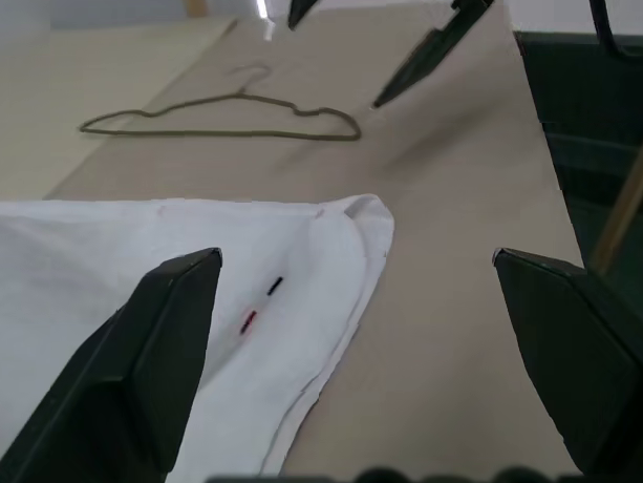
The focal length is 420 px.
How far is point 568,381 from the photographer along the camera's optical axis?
74mm

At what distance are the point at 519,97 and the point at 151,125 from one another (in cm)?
34.5

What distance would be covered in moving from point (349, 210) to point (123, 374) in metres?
0.21

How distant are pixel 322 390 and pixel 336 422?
0.01 m

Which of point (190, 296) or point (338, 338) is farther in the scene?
point (338, 338)

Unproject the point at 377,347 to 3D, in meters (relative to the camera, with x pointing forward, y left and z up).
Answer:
(0.193, -0.026, -0.049)

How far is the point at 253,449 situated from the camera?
0.16 m

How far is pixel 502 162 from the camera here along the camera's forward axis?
286 millimetres

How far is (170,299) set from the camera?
0.07 metres

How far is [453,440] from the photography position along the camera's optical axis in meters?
0.16

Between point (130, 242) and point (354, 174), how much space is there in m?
0.16

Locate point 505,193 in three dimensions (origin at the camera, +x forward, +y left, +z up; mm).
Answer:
(262, -116, 30)

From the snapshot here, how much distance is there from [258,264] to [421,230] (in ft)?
0.32

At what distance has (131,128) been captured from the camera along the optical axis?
0.41m

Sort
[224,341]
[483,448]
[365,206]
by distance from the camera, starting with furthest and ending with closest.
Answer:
[365,206] → [224,341] → [483,448]

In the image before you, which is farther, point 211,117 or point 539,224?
point 211,117

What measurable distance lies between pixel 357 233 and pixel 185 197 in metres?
0.14

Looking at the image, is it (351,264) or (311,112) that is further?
(311,112)

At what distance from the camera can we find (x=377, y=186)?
11.27 inches

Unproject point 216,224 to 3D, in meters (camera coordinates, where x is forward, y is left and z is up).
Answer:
(0.261, 0.067, 0.011)

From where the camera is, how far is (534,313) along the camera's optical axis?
8.7cm

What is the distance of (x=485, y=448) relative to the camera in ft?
0.51

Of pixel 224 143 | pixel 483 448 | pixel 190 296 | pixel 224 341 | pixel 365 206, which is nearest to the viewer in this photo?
pixel 190 296
